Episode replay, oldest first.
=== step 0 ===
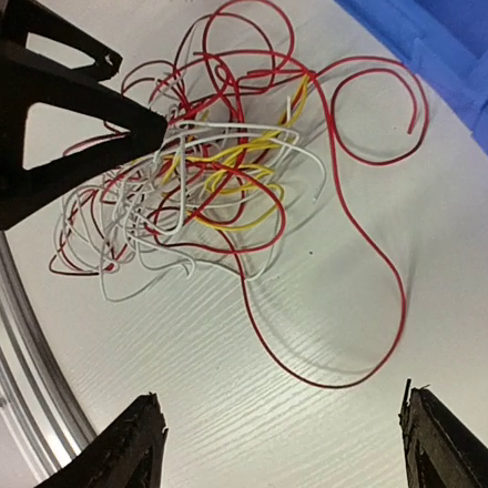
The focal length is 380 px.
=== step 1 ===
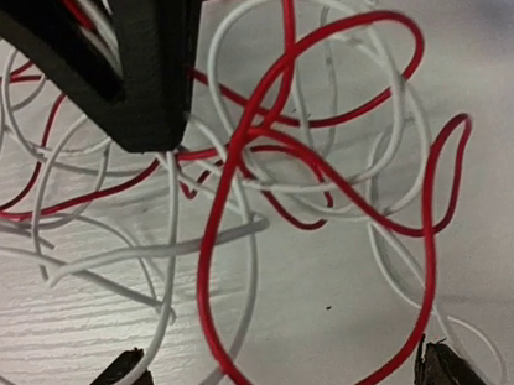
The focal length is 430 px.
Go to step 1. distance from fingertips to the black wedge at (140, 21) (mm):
83
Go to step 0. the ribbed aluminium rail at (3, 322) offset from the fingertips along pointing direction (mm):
140
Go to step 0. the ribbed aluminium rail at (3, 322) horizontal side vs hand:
left
